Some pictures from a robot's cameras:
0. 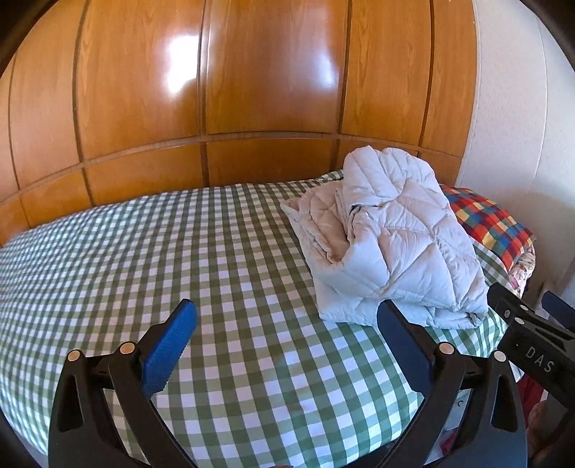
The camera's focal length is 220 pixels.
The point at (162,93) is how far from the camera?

approx. 42.3 cm

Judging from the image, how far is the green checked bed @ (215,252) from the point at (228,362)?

approx. 19.6 cm

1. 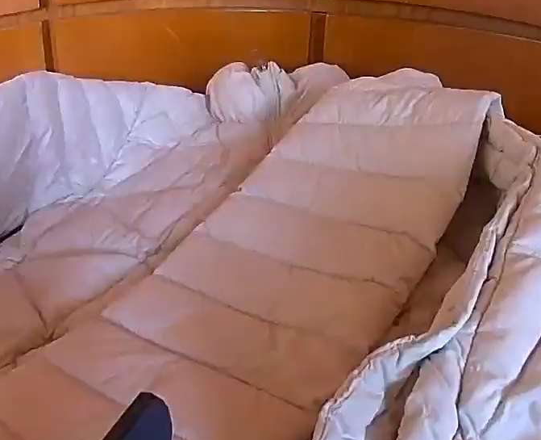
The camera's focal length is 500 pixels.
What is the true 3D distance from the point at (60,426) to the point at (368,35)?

approx. 51.6 cm

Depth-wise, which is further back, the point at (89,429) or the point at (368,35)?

the point at (368,35)

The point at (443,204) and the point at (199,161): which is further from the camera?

the point at (199,161)

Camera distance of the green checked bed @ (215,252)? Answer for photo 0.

approx. 35.7 cm

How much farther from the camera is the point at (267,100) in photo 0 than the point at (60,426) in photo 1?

34.7 cm

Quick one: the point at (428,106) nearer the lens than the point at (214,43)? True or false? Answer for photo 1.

true

